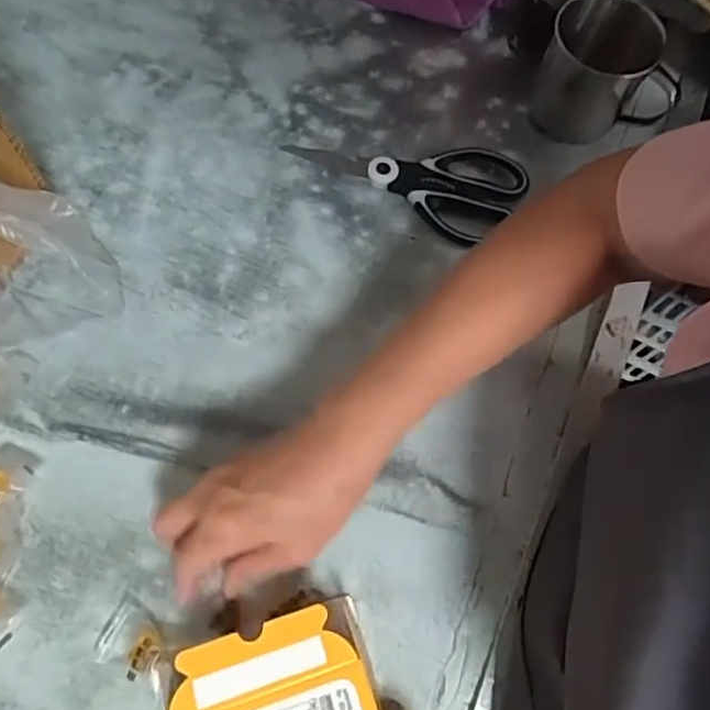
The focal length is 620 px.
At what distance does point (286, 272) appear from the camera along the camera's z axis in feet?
1.531

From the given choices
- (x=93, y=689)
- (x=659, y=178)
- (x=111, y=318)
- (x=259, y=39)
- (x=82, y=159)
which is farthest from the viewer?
(x=259, y=39)

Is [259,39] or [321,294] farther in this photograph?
[259,39]

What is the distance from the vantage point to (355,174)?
0.498 metres

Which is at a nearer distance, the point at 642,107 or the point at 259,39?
the point at 642,107

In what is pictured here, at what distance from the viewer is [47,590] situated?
38.1 centimetres

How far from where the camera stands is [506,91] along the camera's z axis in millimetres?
533

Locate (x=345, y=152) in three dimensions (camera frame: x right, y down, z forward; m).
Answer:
(-0.008, -0.169, 0.507)

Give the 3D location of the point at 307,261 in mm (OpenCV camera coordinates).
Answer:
(-37, -72, 471)

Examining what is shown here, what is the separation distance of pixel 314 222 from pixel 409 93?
0.159m

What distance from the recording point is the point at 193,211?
480 mm

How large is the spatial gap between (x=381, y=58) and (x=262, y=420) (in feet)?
1.161

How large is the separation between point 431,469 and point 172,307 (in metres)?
0.218

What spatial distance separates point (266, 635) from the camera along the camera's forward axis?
13.75 inches

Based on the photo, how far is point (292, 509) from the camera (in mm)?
327

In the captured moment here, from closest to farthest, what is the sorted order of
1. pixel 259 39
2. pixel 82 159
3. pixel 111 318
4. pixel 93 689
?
pixel 93 689 < pixel 111 318 < pixel 82 159 < pixel 259 39

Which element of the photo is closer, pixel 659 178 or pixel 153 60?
pixel 659 178

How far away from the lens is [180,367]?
0.434 metres

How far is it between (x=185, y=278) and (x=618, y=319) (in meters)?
0.318

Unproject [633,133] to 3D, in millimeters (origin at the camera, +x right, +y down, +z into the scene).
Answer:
(227, -181, 503)

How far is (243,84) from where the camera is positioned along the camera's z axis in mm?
533

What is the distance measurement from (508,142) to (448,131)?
0.050 metres

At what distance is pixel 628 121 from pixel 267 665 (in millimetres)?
473
